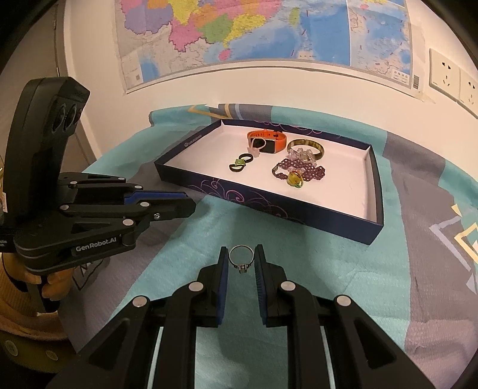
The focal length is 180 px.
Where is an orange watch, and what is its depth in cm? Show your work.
Location: (268, 141)
Endpoints: (247, 140), (286, 142)
Apparent size = √((286 − 247)² + (142 − 140)²) = 39 px
True size ≈ 6.4 cm
Depth = focal length × true size / apparent size = 180 × 6.4 / 39 = 29.5 cm
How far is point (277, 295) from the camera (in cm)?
7.6
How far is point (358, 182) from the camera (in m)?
0.219
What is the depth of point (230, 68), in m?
0.344
